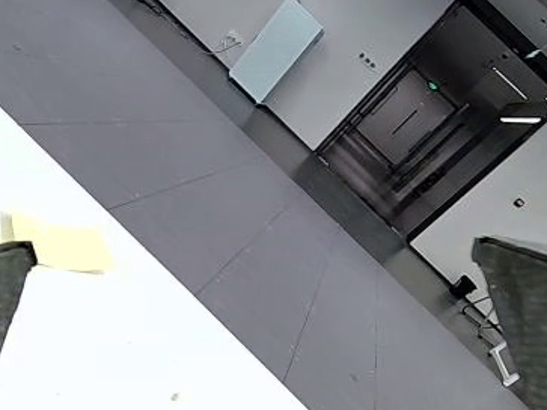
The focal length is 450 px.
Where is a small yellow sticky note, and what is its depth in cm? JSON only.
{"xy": [70, 249], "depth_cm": 38.2}
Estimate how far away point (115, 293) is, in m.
0.383
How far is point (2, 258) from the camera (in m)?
0.085
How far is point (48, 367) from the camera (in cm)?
29.4
